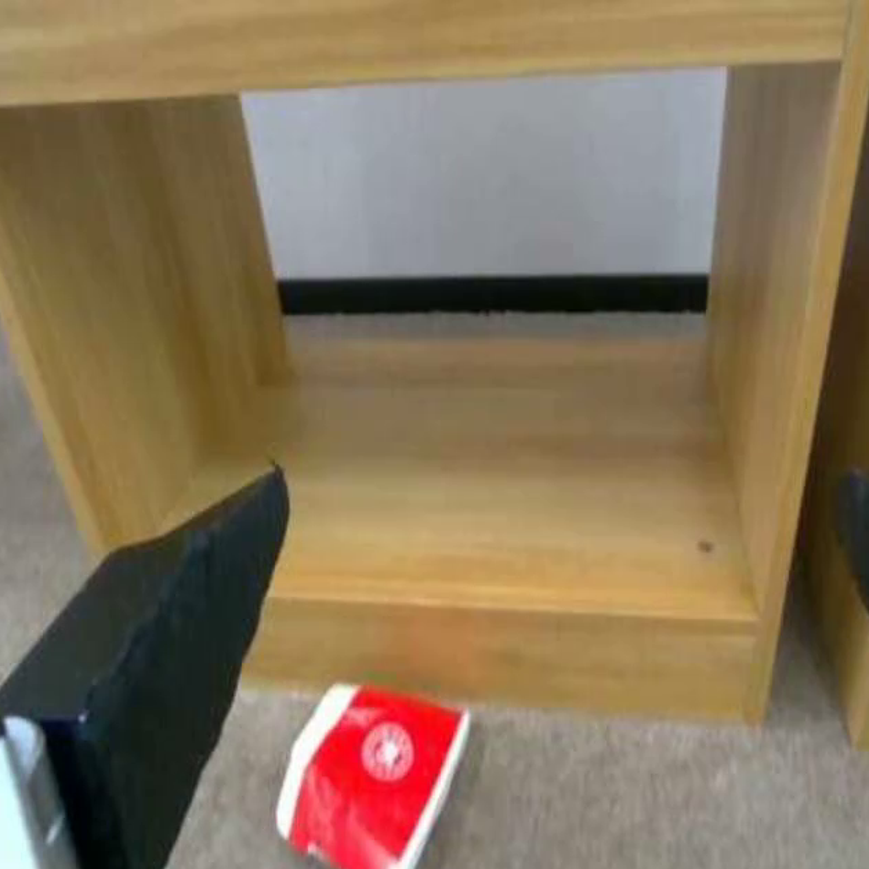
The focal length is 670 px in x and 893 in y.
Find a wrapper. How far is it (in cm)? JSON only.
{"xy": [375, 788], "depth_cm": 50.7}
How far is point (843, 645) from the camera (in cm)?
57.9
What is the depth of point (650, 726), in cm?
60.1
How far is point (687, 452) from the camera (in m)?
0.697
